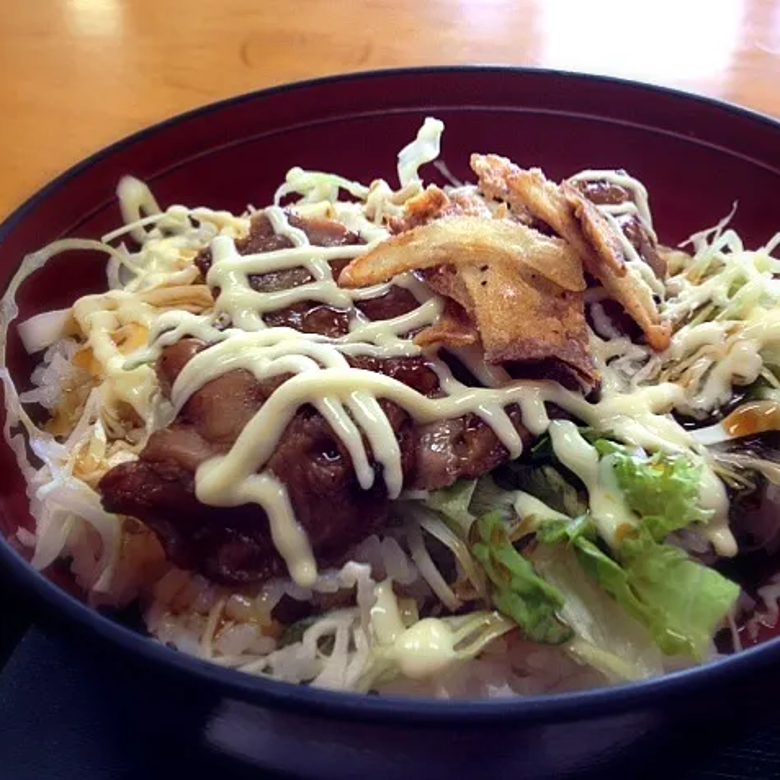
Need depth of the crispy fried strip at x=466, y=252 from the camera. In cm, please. 27.9 cm
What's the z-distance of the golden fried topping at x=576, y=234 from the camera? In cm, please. 28.6 cm
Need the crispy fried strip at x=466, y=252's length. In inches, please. 1.7 in
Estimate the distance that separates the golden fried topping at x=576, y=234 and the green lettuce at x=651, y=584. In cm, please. 6.9 cm
